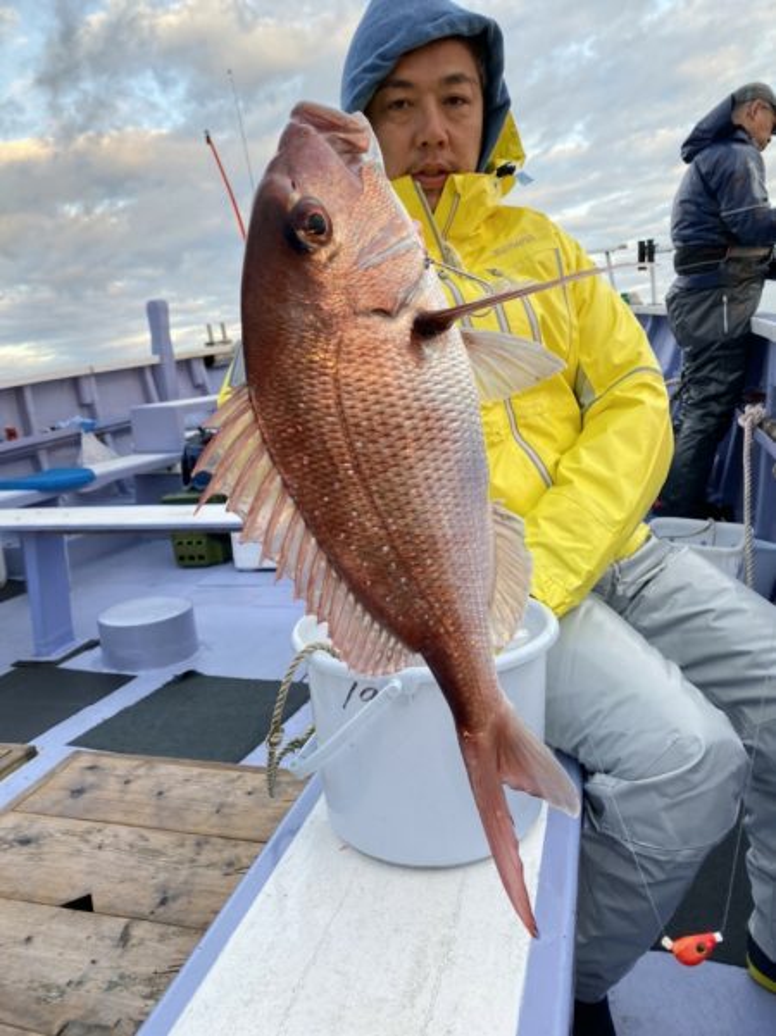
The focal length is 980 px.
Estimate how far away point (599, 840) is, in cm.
116.2
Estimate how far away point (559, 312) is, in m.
1.345
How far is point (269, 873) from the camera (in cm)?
110.5
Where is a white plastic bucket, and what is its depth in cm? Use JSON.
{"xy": [411, 752], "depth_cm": 105.1}
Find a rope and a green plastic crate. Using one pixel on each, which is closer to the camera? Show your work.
Rope: at (749, 428), depth ≈ 202.3 cm
Green plastic crate: at (199, 542), depth ≈ 308.8 cm
Compare the depths: 202.3 < 308.8
Closer to the camera: rope
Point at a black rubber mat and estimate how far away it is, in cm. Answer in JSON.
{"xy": [195, 719], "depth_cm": 203.6}
